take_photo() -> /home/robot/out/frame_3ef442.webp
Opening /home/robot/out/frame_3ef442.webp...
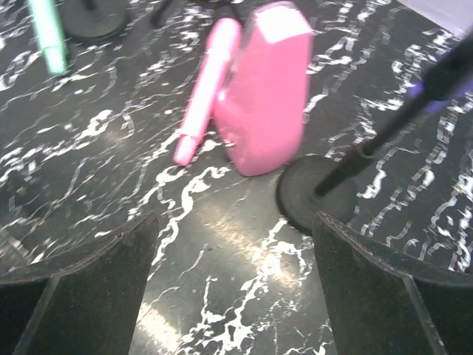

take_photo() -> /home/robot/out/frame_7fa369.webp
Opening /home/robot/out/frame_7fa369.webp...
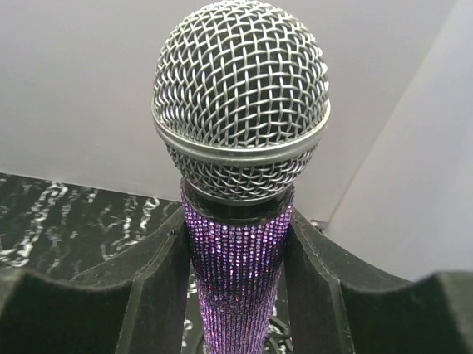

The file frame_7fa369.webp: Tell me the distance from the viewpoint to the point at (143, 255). 0.090 meters
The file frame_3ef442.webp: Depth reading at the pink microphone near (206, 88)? 0.400 meters
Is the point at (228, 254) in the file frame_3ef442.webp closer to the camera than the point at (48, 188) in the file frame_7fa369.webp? yes
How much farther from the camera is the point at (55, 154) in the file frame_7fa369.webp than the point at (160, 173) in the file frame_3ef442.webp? 0.312 meters
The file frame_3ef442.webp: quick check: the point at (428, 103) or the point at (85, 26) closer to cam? the point at (428, 103)
